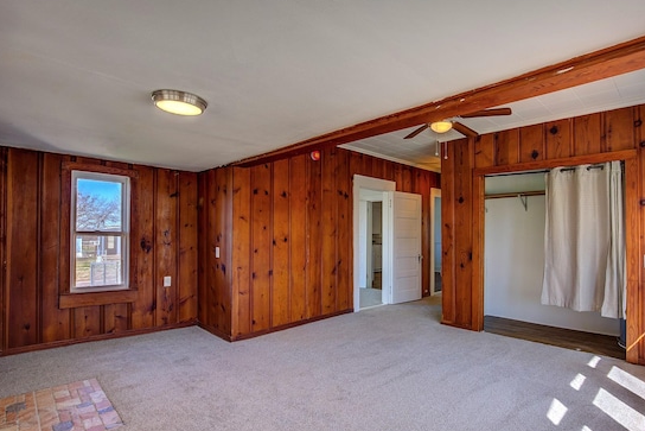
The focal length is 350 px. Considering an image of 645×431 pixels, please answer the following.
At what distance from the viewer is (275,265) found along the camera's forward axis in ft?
15.6

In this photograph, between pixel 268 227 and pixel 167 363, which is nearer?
pixel 167 363

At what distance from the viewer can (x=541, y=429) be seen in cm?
217

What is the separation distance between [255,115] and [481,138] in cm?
319

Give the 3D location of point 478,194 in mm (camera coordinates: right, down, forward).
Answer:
(2039, -274, 4461)

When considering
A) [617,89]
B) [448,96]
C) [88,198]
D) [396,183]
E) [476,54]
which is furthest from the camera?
[396,183]

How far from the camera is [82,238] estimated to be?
4411 mm

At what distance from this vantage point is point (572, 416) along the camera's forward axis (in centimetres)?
231

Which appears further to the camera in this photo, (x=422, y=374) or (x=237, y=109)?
(x=422, y=374)

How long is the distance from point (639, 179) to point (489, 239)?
2120 mm

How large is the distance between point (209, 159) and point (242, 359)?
2.27 metres

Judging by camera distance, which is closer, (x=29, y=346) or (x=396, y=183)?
(x=29, y=346)

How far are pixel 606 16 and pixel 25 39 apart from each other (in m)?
2.32

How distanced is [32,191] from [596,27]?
16.7 ft

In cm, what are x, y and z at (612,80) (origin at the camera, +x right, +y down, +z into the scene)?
(241, -112, 281)

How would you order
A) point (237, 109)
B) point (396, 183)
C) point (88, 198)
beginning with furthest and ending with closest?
point (396, 183) > point (88, 198) > point (237, 109)

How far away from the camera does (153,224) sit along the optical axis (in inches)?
192

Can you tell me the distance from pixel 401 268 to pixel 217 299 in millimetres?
3194

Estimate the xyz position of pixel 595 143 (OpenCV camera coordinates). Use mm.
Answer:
(2890, -762, 3555)

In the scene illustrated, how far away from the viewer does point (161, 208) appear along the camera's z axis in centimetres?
495

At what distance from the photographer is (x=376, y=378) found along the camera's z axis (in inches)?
119

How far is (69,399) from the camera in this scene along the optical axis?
2.84 meters

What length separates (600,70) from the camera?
1.54 meters
